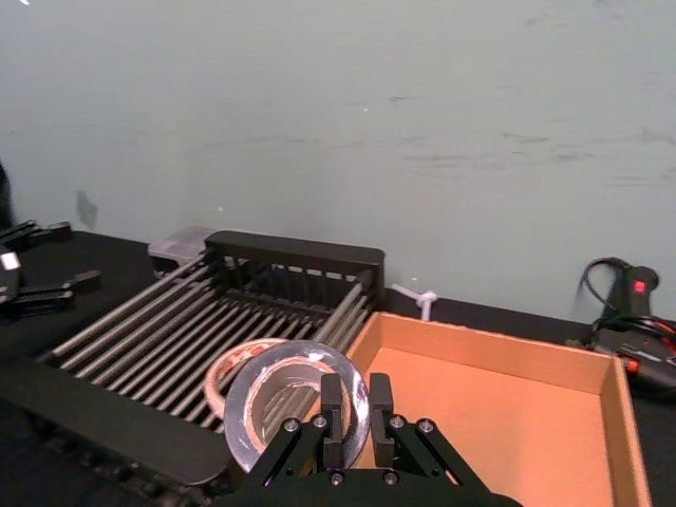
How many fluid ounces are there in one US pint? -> 16 fluid ounces
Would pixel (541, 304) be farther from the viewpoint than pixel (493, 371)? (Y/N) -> Y
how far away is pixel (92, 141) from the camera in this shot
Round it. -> Approximately 27 in
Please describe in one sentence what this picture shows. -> A black robotic gripper is positioned in front of rolls of tape resting on a dish-rack-like frame of metal bars, beside an open orange-brown box on a black surface against a pale grey wall.
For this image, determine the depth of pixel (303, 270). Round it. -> Approximately 17 in
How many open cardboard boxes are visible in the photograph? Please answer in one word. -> One
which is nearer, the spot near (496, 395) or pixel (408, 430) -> Pixel (408, 430)
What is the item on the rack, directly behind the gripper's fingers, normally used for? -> Sticking or sealing things together
